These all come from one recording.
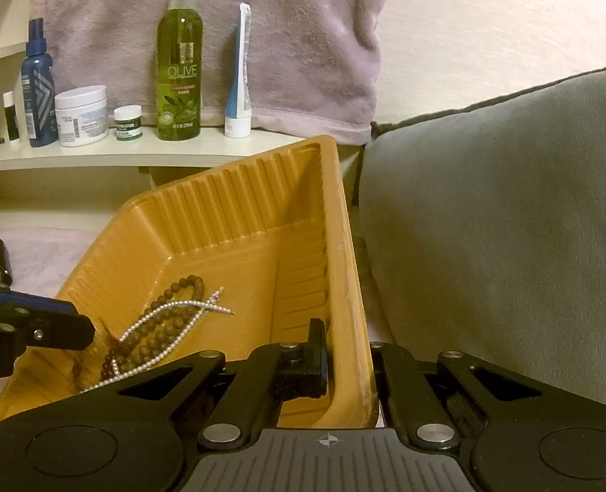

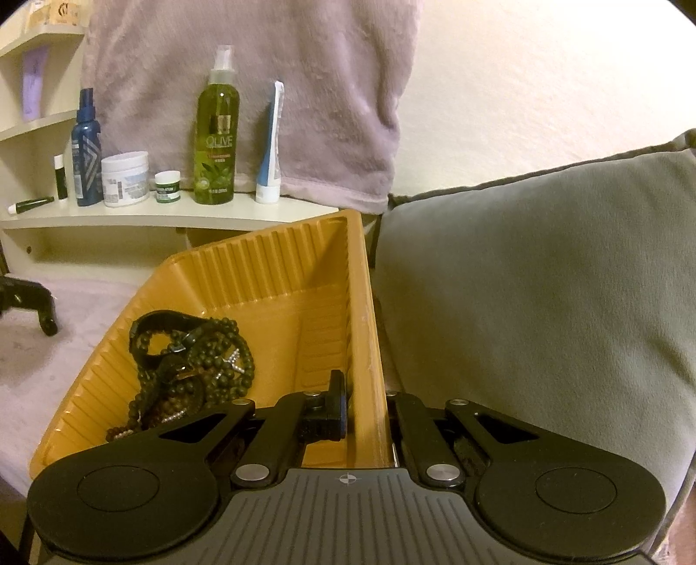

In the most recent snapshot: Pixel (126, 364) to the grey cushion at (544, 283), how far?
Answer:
0.277 m.
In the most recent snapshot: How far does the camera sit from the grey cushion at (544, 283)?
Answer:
0.162 m.
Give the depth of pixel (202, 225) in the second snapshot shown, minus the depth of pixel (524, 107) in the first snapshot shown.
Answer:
0.119 m.
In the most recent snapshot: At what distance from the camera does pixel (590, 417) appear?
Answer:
0.125 m.
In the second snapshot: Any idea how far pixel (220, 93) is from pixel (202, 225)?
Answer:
0.143 m.
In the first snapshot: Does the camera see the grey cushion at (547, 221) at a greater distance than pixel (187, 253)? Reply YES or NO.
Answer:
NO.
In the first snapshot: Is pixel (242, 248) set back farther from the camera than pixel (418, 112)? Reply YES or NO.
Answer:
NO.
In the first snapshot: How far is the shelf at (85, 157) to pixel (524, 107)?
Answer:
0.381 m.
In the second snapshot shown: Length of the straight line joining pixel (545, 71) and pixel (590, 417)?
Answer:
0.480 m.
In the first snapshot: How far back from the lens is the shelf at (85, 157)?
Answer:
0.309 m.
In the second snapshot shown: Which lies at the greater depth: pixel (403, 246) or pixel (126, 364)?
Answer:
Pixel (403, 246).
